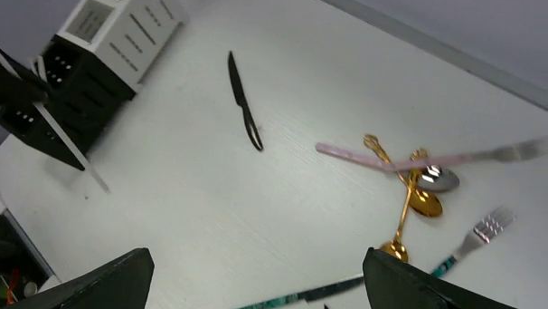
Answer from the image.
(1) Should a stitched panorama frame go on the left or right edge to reveal more space on the side of the gripper opposite the gold spoon near (424, 202)?
[1] right [2] left
Solution: 2
(2) Which way, right or left, should the gold spoon near (424, 202) be pushed, as seen from the camera, to bring it to the middle of the picture?
[1] right [2] left
Solution: 2
(3) If a curtain were drawn across the photo starting from the left edge, would the teal-handled fork near (492, 225) be hidden before the centre is?
[1] no [2] yes
Solution: 1
